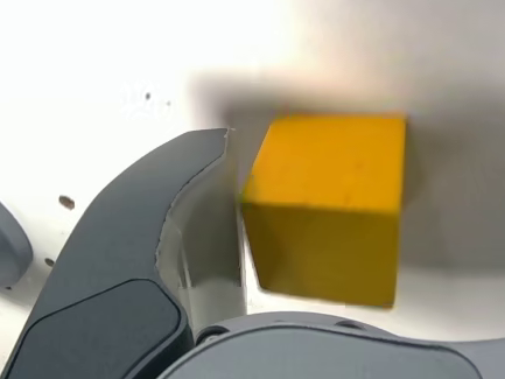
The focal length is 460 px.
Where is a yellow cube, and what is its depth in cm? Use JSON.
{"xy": [322, 191], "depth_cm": 11.3}
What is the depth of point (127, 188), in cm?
9.4
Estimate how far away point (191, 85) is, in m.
0.149
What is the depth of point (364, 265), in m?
0.115
